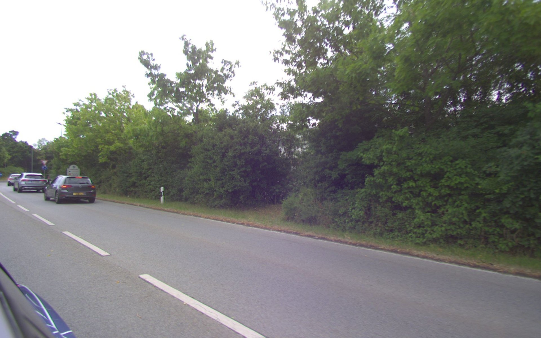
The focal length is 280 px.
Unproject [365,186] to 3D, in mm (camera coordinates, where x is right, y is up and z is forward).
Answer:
(3077, -559, 8763)

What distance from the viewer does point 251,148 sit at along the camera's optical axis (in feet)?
40.8

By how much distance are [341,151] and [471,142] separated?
408cm

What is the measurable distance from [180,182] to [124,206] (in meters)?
3.21

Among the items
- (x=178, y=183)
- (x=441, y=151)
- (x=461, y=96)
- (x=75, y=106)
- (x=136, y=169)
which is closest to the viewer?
(x=441, y=151)

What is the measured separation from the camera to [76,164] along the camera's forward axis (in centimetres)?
3142

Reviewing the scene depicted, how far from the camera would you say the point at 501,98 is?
1042 cm

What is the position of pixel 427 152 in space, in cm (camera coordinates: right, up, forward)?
(361, 33, 630)

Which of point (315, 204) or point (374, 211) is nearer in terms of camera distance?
point (374, 211)

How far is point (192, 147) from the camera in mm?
15895

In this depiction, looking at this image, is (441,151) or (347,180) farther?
(347,180)

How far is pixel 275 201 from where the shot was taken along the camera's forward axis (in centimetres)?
1354

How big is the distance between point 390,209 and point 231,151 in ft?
25.2

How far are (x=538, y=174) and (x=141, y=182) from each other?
18593mm

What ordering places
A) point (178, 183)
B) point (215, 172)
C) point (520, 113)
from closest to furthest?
point (520, 113) < point (215, 172) < point (178, 183)

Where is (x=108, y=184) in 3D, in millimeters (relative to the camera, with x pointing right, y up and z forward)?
(-12296, -1253, 21824)

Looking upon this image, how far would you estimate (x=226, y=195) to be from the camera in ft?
42.2

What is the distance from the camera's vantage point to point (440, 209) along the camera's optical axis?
6.46m

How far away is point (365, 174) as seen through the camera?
348 inches

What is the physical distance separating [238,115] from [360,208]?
9811 millimetres

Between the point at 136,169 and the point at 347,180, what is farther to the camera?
the point at 136,169

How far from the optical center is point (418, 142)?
679 centimetres

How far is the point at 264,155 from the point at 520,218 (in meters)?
9.60
